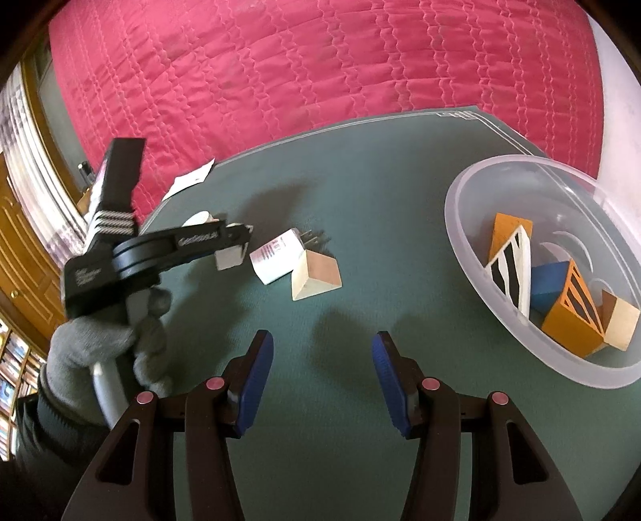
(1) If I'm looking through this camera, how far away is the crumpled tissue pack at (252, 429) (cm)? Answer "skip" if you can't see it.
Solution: skip
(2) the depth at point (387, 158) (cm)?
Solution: 29.5
